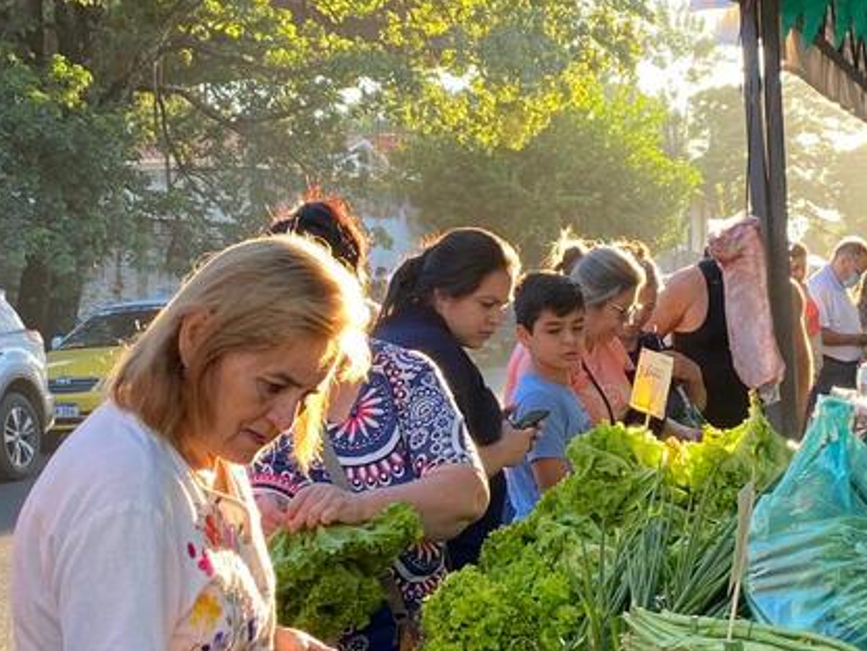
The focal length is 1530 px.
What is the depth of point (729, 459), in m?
3.504
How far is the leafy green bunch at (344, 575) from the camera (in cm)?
323.6
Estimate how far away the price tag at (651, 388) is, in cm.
481.2
